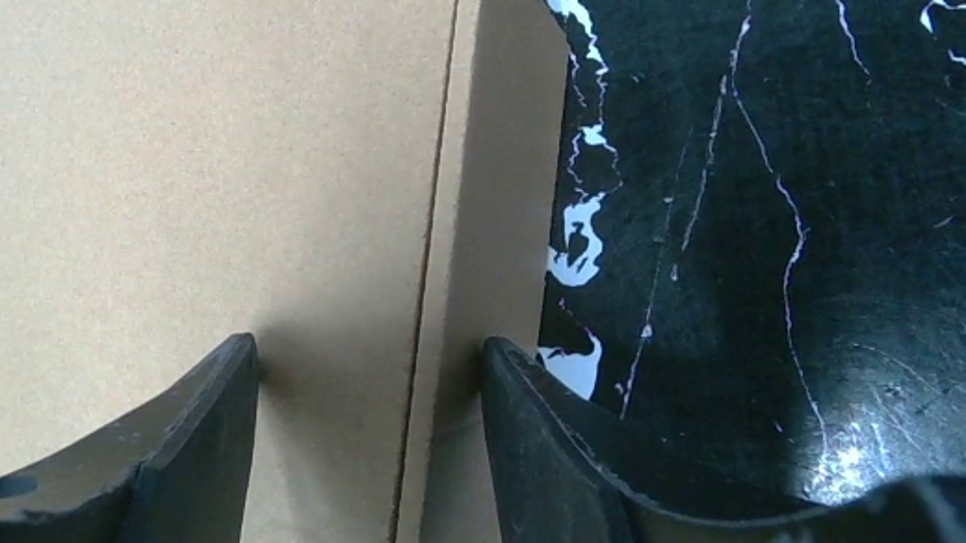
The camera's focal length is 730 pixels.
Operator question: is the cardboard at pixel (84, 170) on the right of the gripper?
No
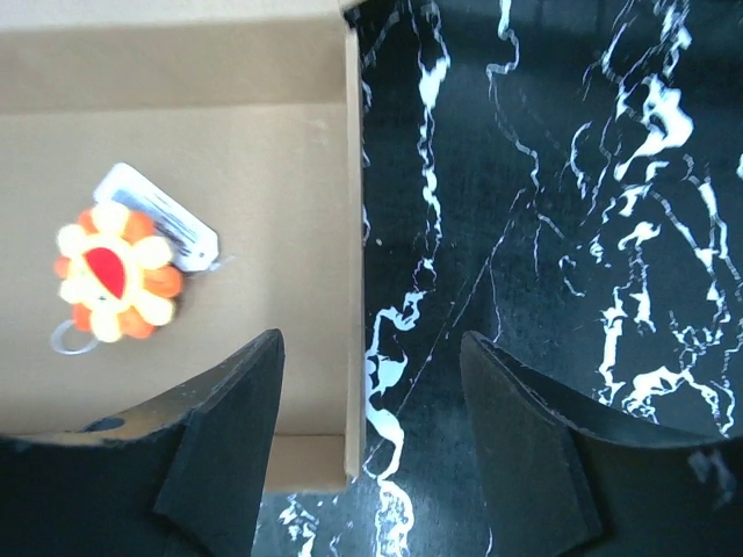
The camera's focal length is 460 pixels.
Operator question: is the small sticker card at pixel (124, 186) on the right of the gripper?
No
